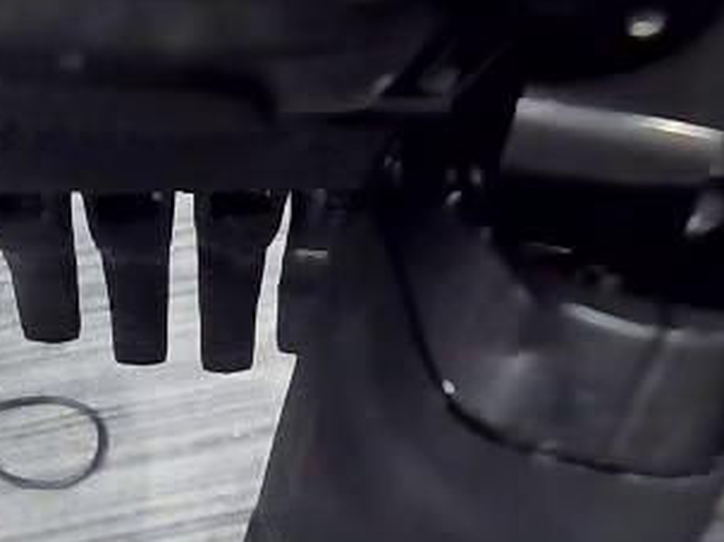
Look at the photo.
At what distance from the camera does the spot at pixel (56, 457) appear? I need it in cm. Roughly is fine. The spot at pixel (56, 457) sits about 59 cm away.
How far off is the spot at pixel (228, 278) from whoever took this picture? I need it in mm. It's roughly 133 mm from the lens.
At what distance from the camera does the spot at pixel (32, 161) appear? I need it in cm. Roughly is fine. 7 cm, roughly.
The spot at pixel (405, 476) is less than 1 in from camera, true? No
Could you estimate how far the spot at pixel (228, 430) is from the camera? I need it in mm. Around 611 mm.
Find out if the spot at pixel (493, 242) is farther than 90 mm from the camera No
